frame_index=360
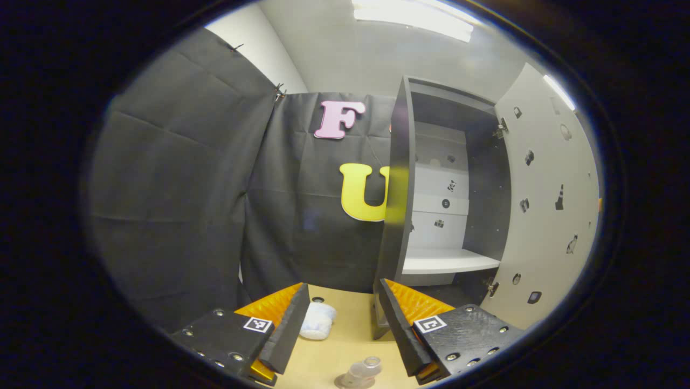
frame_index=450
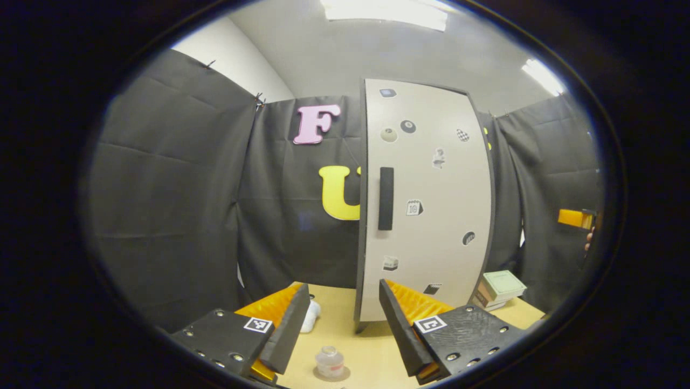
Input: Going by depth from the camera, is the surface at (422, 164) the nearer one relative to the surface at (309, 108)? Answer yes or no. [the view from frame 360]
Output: yes
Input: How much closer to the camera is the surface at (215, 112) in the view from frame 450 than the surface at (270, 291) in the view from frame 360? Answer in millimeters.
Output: 316 mm
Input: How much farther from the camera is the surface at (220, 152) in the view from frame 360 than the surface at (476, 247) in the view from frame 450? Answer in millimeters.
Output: 376 mm
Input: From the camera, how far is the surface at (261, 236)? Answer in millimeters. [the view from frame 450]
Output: approx. 856 mm
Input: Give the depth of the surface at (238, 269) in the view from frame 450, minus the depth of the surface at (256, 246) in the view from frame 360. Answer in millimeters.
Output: -212 mm
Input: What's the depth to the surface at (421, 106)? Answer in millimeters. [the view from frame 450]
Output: approx. 381 mm
